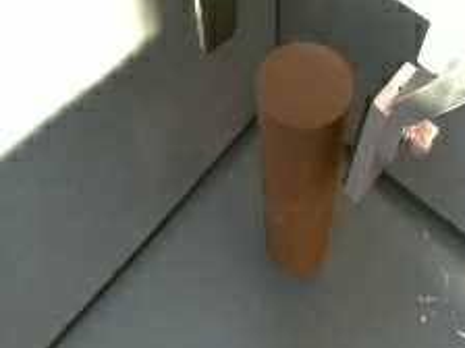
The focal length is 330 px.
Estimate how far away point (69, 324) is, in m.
0.193
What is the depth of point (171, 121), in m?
0.219
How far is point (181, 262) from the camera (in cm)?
21.0
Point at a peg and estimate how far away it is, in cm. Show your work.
Pixel: (297, 156)
Edges: (262, 158), (341, 158)
Size in the image = 341 - 262 = 79 px
True size ~ 3.5 cm
Distance from the camera = focal length * true size / size in the image = 330 * 3.5 / 79 = 14.6 cm
